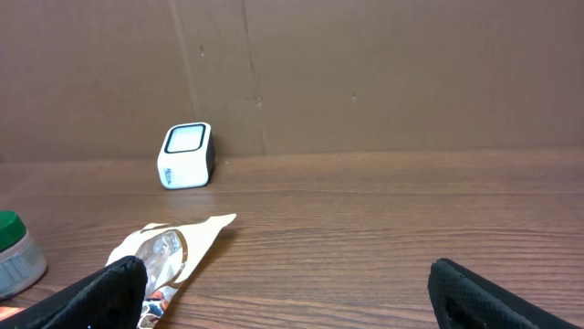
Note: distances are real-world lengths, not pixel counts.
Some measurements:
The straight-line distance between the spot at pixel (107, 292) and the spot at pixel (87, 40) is 28 inches.
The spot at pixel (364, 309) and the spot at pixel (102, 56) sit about 27 inches from each other.
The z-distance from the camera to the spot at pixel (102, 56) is 24 inches.
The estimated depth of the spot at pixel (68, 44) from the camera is 24 inches.
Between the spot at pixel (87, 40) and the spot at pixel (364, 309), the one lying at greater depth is the spot at pixel (87, 40).
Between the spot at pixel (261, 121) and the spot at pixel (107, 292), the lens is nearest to the spot at pixel (107, 292).
